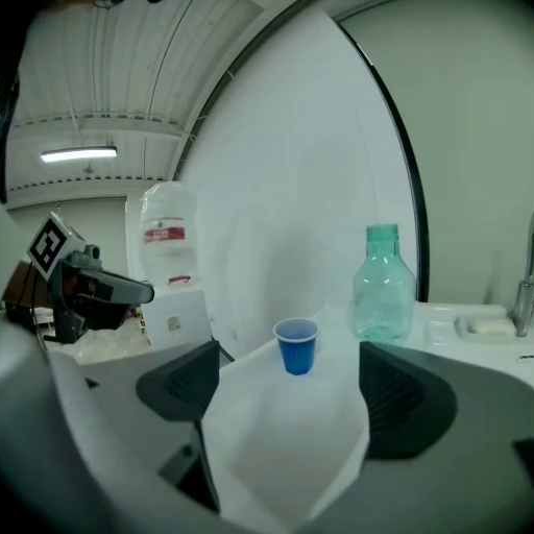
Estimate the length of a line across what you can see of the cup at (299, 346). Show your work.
Physical span ≈ 5.3 cm
Edge pixels: (278, 346), (314, 346)
Apparent span = 314 - 278 = 36 px
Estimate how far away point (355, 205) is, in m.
0.415
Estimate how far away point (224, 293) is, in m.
1.114
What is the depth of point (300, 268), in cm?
58.3
